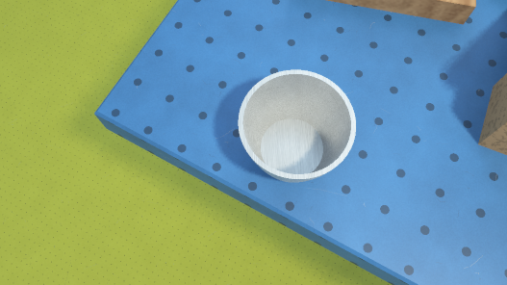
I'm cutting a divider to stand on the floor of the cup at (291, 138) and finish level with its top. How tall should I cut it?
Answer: ~4 centimeters
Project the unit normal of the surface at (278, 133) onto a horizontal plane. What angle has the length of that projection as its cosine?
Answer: ~90 deg
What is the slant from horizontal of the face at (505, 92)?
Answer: ~90 deg
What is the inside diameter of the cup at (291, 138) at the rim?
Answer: ~6 centimeters
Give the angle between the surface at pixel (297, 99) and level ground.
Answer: ~77 deg
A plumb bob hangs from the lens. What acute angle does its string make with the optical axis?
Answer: ~20 deg
